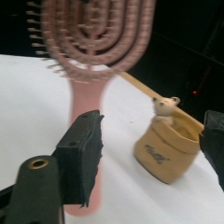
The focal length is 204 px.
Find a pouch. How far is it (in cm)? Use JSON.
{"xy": [166, 151], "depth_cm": 25.7}
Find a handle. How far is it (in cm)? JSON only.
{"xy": [86, 100], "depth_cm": 15.2}
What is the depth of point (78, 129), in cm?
8.2
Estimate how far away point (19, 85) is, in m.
0.364
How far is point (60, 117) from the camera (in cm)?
32.5
